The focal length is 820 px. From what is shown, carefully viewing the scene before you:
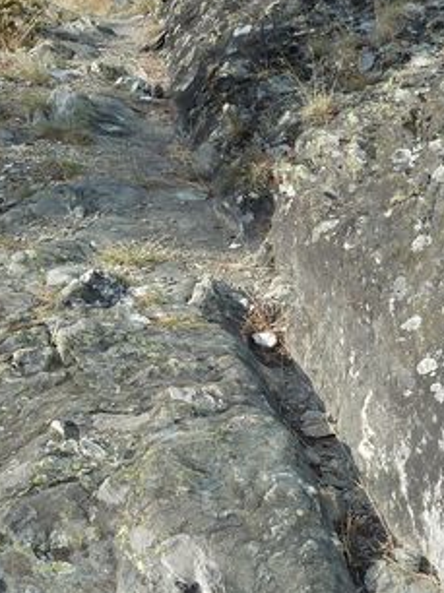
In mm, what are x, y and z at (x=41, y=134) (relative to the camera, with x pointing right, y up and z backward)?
(-1488, 1323, -6707)

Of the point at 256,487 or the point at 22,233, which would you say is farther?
the point at 22,233

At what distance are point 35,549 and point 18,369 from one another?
997 millimetres

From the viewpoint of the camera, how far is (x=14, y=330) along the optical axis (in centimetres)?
384

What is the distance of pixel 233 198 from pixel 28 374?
2.54 meters

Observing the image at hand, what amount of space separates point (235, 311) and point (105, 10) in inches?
331

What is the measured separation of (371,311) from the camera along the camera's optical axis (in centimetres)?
376

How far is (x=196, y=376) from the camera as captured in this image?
3467 mm

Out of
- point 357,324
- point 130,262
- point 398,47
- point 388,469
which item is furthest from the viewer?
point 398,47

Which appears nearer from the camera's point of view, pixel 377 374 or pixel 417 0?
pixel 377 374

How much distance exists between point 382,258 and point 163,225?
1.93 meters

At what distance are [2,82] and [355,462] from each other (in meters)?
5.79

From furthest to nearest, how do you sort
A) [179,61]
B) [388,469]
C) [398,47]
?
[179,61] → [398,47] → [388,469]

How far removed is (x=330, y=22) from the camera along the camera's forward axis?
7.22m

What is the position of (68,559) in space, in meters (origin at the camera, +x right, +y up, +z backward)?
(-0.53, -0.91, -2.74)

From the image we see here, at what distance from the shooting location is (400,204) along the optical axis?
165 inches

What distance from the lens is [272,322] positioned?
14.1 ft

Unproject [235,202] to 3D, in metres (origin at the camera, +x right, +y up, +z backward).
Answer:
(0.08, 0.63, -5.61)

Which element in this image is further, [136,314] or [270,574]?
[136,314]

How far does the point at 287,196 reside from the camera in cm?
503

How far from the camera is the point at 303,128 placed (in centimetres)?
576

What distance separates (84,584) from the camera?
268cm

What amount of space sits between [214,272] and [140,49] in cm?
548
